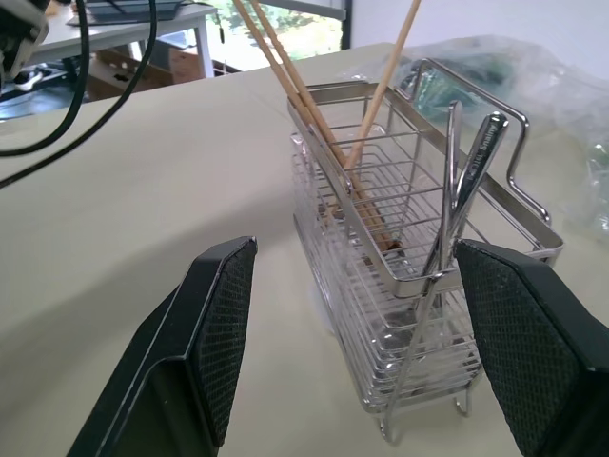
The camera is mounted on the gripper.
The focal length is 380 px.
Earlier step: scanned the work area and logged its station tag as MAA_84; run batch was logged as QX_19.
Q: Which is closer to the camera if you compare the point at (528, 369) and the point at (244, 16)?
A: The point at (528, 369)
Q: Checking: how far is the spot at (473, 166) from my camera right now?
A: Around 166 mm
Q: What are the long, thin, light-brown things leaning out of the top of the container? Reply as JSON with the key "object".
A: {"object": "wooden sticks that look like chopsticks"}
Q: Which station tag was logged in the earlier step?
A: MAA_84
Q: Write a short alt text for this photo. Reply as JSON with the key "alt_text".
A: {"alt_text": "A metal wire basket holding wooden sticks and metal utensils stands on a pale table between two black gripper fingers."}
Q: Is the point at (210, 304) or the point at (292, 98) the nearer one?
A: The point at (210, 304)
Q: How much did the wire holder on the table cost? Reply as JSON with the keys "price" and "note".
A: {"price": null, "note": "The photo doesn't show what it cost, so I can't tell."}
